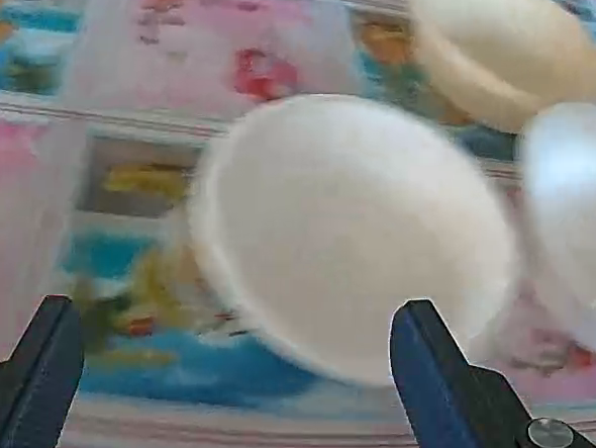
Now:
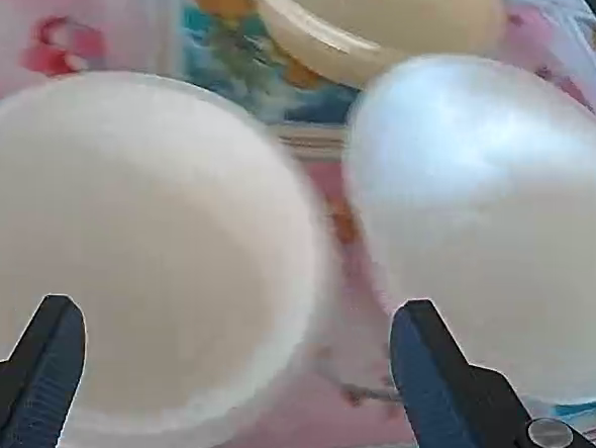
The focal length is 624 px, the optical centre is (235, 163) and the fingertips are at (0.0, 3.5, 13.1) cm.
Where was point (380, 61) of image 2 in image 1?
[531, 108]
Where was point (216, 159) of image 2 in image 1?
[436, 175]
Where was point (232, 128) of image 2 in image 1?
[445, 152]
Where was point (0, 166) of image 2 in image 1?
[269, 167]
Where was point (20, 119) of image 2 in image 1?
[277, 130]
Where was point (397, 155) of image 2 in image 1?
[555, 184]
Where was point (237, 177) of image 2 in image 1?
[450, 191]
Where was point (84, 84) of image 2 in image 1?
[325, 105]
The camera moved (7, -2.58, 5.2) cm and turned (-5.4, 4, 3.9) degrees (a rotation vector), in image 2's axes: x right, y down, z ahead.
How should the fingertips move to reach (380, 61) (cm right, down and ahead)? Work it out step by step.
In image 1: (531, 108)
Lens distortion: too large to triangulate
Estimated depth ≈ 26.3 cm
Right of the camera ≈ 6.3 cm
Down from the camera ≈ -4.4 cm
From the fingertips = (right, down, depth) - fingertips = (6.3, -4.4, 26.3) - (0.0, 3.5, 13.1) = (6.3, -7.9, 13.2) cm
Would the fingertips close on that exact spot? no
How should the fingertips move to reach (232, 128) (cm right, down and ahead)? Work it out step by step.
In image 1: (445, 152)
Lens distortion: small
Without the rotation = (445, 152) rotated by (5.4, -4, -3.9) degrees = (396, 81)
Shift in x = 396 - 232 = 164 px
Pixels from centre = 396 - 235 = 161 px
Depth = (focal length * move right - pixels from centre * move ahead) / shift = (624 * 7 - 161 * 5.2) / 164 = (4368 - 837.2) / 164 = 3530.8 / 164 = 21.5 cm
Right of the camera = (x - centre x) * depth / focal length = (232 - 235) * 21.5 / 624 = -0.1 cm
Down from the camera = (y - centre y) * depth / focal length = (128 - 163) * 21.5 / 624 = -1.2 cm
From the fingertips = (right, down, depth) - fingertips = (-0.1, -1.2, 21.5) - (0.0, 3.5, 13.1) = (-0.1, -4.7, 8.4) cm
Would the fingertips close on that exact spot? no
